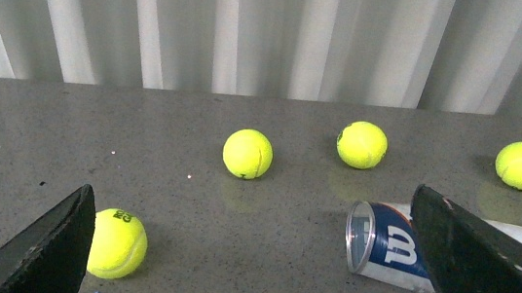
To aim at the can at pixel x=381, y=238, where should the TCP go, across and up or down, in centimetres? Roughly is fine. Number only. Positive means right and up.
[15, -21]
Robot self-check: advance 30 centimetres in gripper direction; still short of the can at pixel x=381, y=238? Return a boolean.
false
